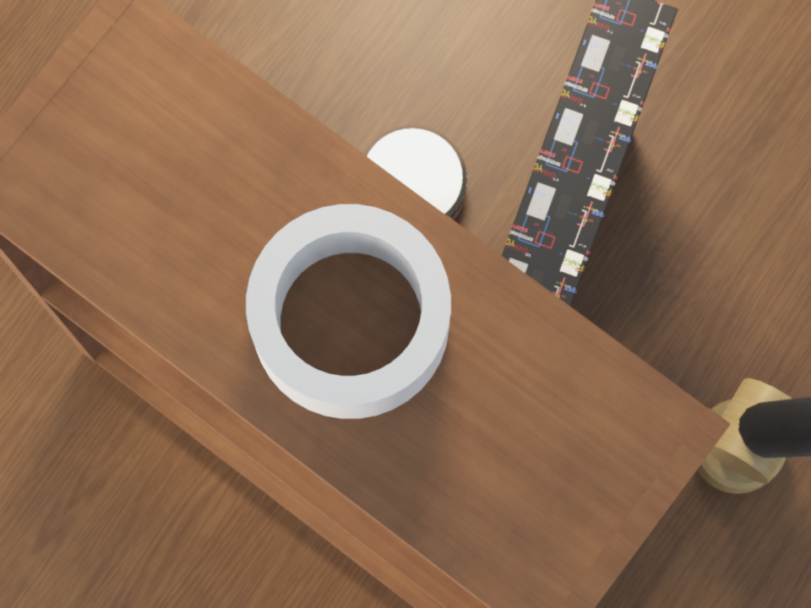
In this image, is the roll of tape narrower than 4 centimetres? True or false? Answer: False.
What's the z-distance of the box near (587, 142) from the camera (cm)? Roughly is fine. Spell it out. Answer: One hundred thirty-six centimetres.
